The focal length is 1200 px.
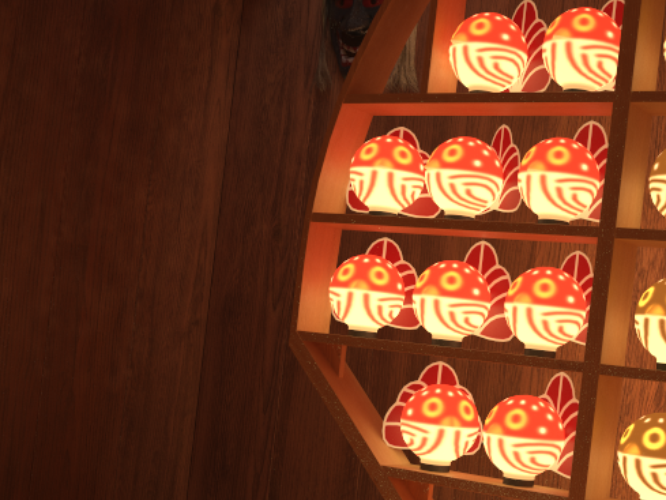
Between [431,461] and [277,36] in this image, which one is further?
[277,36]

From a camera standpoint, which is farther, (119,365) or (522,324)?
(119,365)

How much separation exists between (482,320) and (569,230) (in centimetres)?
25

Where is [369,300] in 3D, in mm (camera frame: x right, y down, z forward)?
(66, 90, 2169)

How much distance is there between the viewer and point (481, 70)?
82.6 inches

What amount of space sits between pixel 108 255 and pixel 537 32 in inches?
49.6

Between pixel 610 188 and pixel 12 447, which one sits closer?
pixel 610 188

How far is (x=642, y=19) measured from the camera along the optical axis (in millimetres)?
1934

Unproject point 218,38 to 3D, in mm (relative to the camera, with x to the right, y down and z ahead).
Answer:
(-287, -538, 3216)

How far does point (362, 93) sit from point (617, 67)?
533mm

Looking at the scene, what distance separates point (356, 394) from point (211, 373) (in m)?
1.02

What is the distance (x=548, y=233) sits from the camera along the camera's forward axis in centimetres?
197

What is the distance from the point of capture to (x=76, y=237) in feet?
9.41

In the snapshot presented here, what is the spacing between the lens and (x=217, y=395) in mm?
3172

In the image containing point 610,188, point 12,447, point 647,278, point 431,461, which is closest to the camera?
point 610,188

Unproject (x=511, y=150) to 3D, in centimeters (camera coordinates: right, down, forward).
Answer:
(32, -18, 215)

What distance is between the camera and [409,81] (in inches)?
115

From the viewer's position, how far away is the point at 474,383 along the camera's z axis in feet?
8.94

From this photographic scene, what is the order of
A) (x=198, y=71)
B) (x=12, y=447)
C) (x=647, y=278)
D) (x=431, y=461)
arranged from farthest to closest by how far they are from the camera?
(x=198, y=71) → (x=12, y=447) → (x=647, y=278) → (x=431, y=461)

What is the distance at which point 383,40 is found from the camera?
226 centimetres

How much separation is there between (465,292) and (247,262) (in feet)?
3.91

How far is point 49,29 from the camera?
2789 mm

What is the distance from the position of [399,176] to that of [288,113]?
3.35 ft
